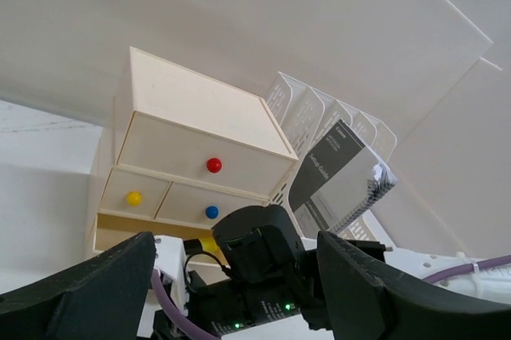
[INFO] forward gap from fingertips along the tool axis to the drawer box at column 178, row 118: 230 mm.
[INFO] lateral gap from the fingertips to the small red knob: Left: 33 mm.
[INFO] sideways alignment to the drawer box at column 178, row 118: Left: 70 mm.
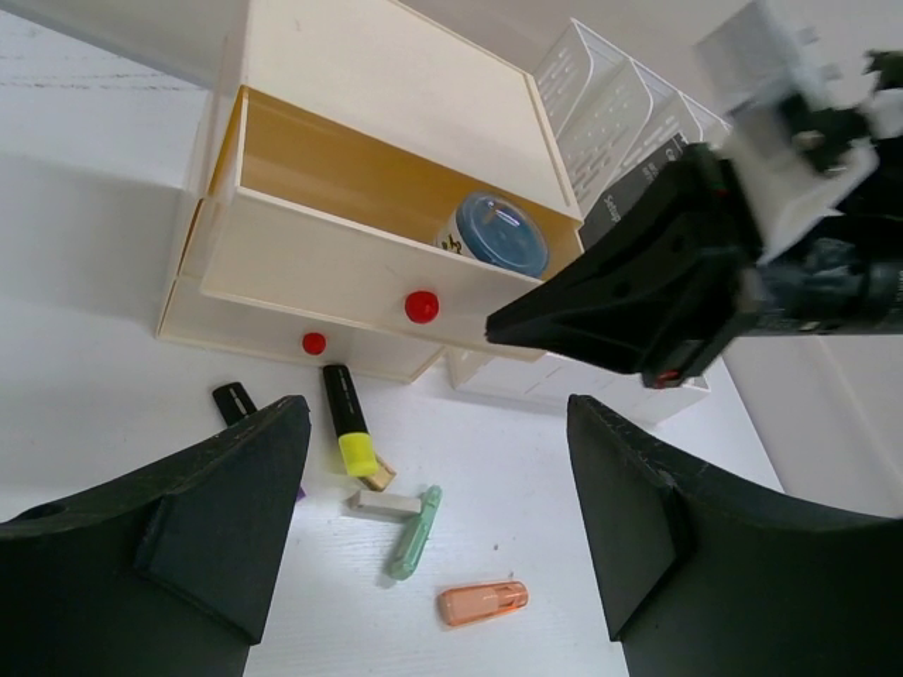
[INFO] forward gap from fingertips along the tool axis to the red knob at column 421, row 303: 125 mm.
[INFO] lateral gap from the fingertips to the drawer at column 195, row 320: Left: 188 mm.
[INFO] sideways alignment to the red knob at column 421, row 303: Left: 12 mm.
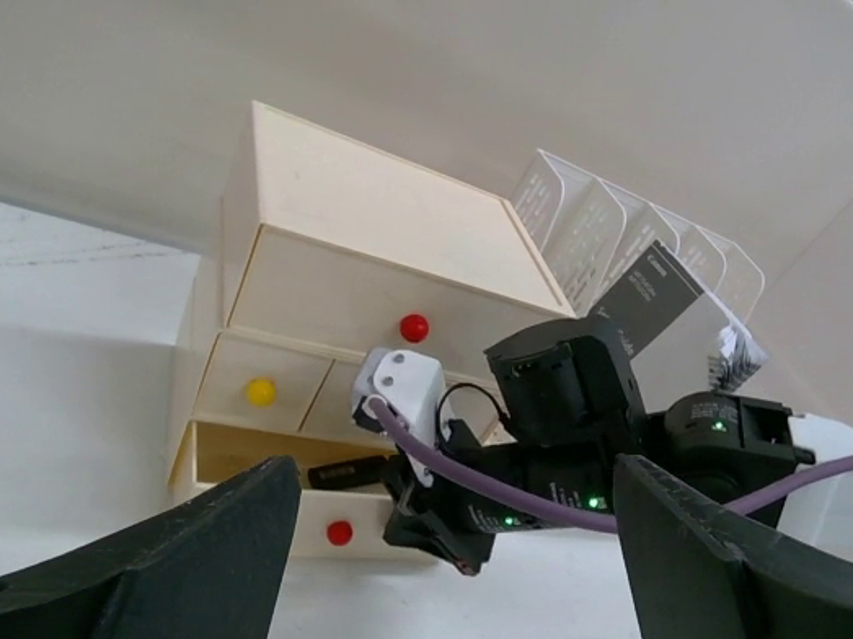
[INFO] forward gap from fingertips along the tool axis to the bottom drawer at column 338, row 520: 137 mm.
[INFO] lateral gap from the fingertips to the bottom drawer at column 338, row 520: Left: 91 mm.
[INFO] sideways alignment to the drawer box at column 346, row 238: Left: 70 mm.
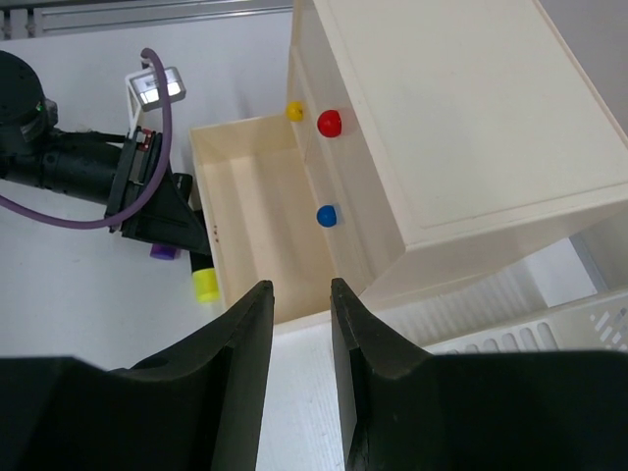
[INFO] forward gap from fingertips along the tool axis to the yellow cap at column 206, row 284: 141 mm.
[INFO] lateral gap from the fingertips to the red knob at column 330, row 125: Right: 16 mm.
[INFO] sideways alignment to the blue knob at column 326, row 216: Right: 15 mm.
